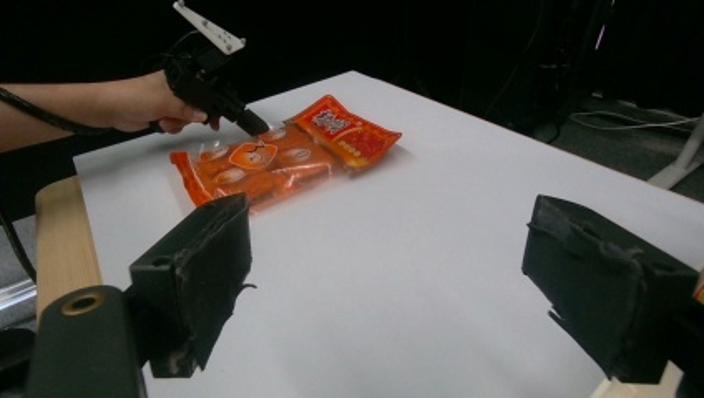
- lens-to-pack at (249, 163) distance: 449 millimeters
- the spot at pixel (573, 75) distance to camera: 1480 millimeters
- estimated depth of the spot at pixel (239, 259): 89 millimeters
- the spot at pixel (449, 350) distance from viewpoint: 251 millimeters
- camera range to the spot at pixel (508, 73): 1454 millimeters
